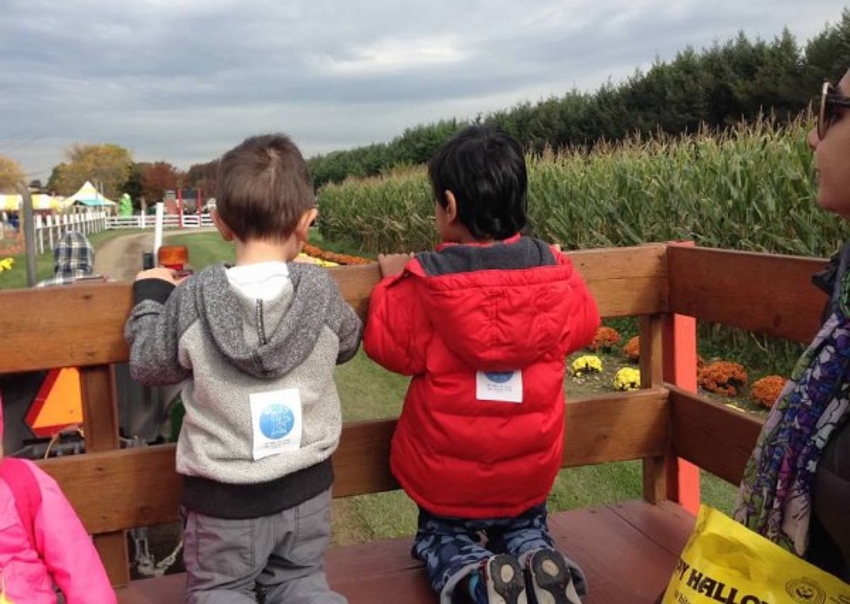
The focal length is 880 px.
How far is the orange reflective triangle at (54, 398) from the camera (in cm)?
330.7
